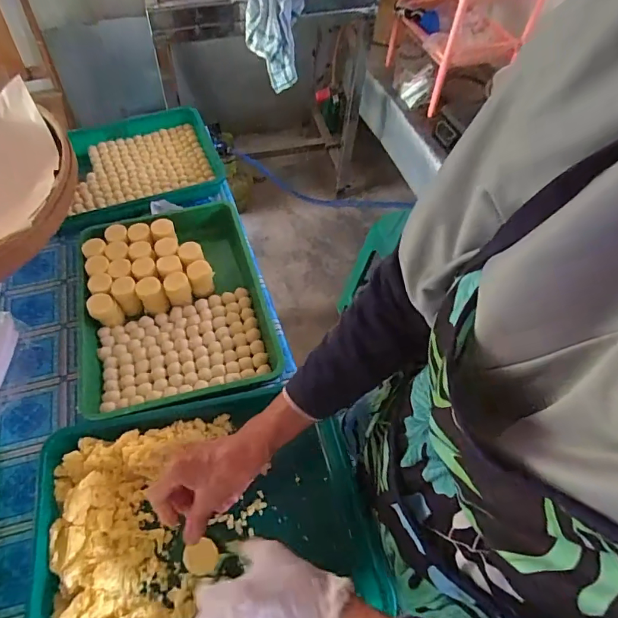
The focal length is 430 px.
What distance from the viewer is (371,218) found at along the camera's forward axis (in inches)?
74.09

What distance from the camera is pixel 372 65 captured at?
169.2 centimetres

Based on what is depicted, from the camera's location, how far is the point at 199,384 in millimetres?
566

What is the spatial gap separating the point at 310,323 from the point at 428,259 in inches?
42.57

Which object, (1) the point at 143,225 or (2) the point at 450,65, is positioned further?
(2) the point at 450,65

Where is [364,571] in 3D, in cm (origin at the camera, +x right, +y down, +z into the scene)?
(5.5, 27.8, 45.6)

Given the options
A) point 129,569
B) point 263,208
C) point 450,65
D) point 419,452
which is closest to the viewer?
point 419,452

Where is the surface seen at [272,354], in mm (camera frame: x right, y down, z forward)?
(-54, 64, 606)

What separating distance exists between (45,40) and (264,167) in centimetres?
92.3

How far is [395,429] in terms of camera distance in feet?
1.35

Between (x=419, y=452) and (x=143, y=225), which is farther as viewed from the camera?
(x=143, y=225)

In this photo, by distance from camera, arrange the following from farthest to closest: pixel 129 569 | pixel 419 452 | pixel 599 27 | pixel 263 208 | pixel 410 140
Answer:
1. pixel 263 208
2. pixel 410 140
3. pixel 129 569
4. pixel 419 452
5. pixel 599 27

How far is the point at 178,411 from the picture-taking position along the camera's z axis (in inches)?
20.43

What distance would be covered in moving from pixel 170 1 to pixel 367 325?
126.9cm

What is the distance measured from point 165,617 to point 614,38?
0.55 meters

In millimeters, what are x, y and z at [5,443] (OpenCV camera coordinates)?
(-396, 175, 508)

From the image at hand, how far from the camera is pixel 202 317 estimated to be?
0.63m

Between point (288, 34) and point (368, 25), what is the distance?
1.310 ft

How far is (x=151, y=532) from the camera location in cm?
46.6

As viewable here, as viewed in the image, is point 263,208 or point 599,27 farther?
point 263,208

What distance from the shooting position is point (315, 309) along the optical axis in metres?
1.50

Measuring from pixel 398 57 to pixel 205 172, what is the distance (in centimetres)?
108.5

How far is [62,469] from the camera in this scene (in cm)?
46.9
